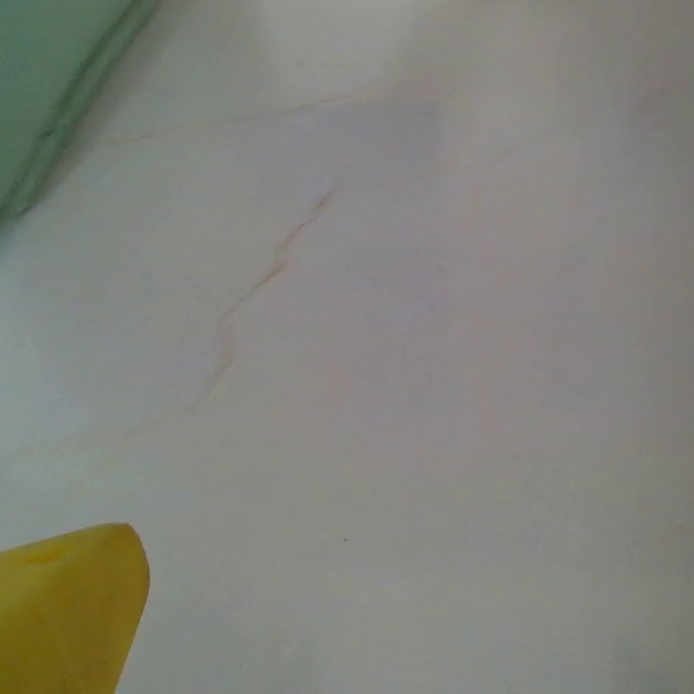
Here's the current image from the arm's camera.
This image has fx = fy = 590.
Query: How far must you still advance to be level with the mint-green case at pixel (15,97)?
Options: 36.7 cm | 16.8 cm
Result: 16.8 cm
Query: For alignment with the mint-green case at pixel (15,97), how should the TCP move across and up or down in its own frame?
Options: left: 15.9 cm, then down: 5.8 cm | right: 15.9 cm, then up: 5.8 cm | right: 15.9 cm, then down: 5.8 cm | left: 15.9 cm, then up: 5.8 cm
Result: left: 15.9 cm, then up: 5.8 cm
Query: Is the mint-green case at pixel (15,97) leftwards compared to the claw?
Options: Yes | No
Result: Yes
